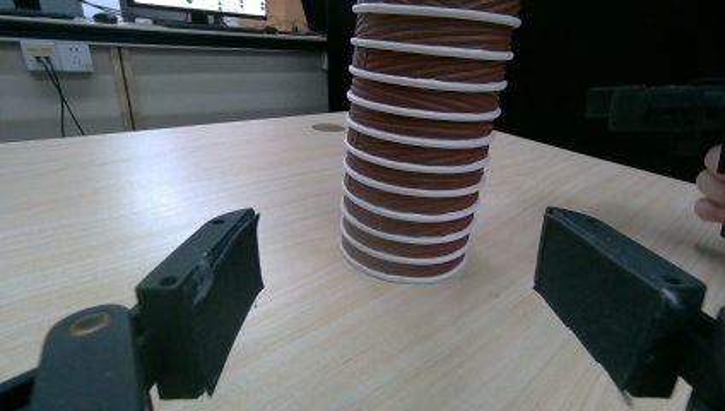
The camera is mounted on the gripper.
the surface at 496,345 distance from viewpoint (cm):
18.1
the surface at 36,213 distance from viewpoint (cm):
26.2
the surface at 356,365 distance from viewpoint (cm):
16.4
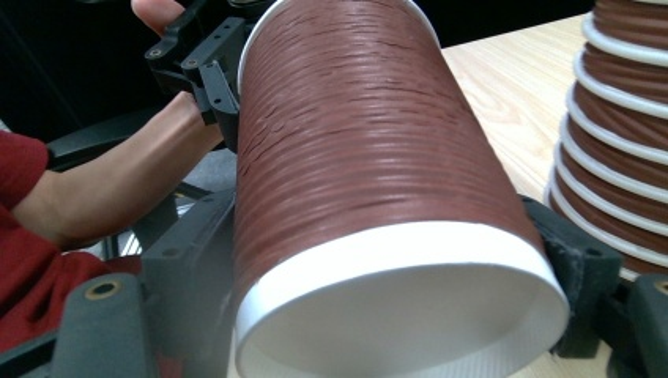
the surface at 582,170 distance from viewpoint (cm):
13.6
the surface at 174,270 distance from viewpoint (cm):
6.1
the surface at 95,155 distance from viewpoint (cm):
38.7
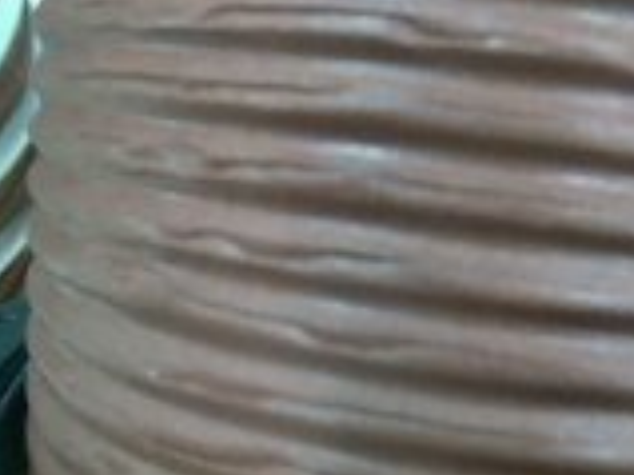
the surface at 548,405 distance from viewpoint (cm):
5.1
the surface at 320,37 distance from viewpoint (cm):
5.4
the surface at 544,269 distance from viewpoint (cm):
5.2
